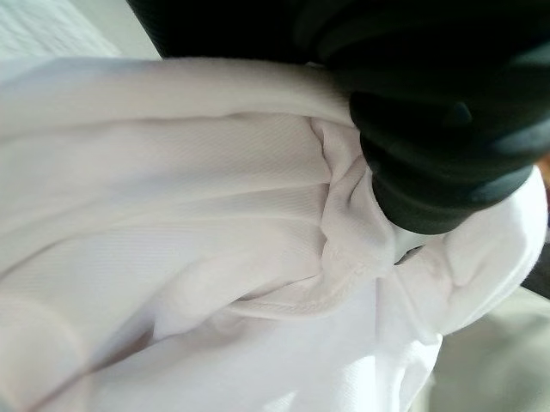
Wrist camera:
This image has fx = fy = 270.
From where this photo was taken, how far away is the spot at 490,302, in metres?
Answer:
0.100 metres
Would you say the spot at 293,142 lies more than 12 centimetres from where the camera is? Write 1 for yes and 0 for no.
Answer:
0
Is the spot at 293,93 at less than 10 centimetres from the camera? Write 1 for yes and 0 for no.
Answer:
1
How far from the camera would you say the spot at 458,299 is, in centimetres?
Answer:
10.1 centimetres
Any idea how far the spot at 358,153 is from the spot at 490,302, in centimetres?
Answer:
7.8 centimetres
